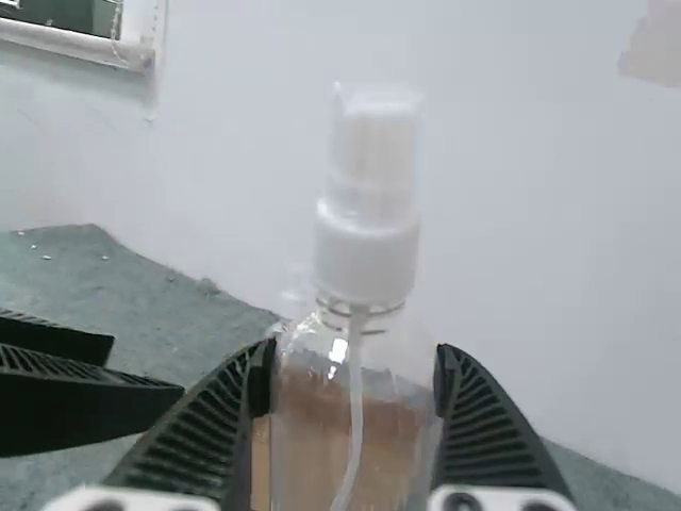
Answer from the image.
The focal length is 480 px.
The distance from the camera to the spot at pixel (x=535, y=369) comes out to 44.9 cm.
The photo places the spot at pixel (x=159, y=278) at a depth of 59.7 cm.
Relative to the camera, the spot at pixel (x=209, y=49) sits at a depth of 55.5 cm.
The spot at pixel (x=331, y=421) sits 11.6 cm from the camera.
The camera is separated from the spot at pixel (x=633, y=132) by 39.7 cm.
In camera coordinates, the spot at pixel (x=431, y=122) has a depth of 46.4 cm.
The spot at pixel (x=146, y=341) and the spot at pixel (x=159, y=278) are 14.5 cm apart.
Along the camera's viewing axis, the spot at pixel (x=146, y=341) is 46.9 cm out.
